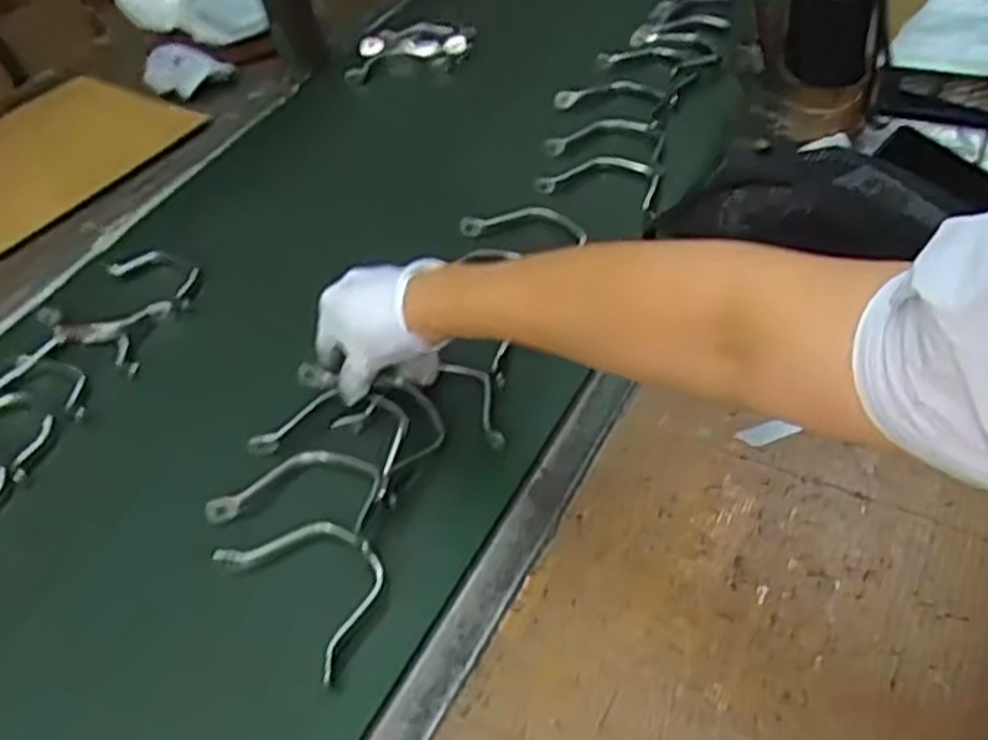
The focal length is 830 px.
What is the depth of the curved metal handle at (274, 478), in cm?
57.7
